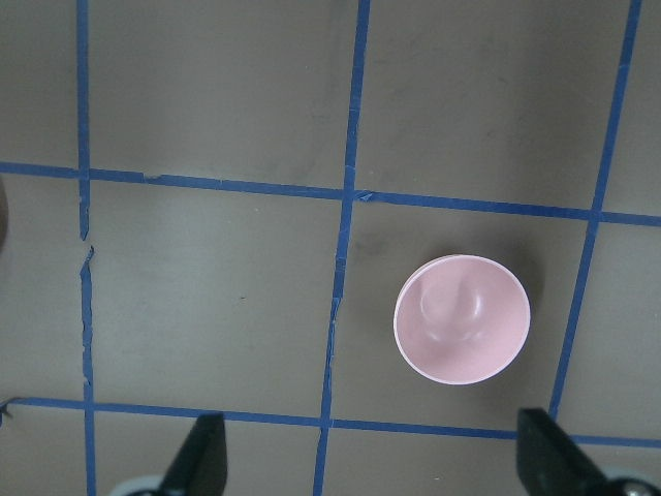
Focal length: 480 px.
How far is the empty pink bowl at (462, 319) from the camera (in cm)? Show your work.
Physical size ≈ 11.8 cm
Opposite edges: (462, 254), (462, 384)
Size in pixels = 384 − 254 = 130 px
Depth = focal length × physical size / size in pixels = 480 × 11.8 / 130 = 43.6 cm
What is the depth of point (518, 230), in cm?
45.5
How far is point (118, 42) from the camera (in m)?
0.413
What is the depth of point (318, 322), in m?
0.473
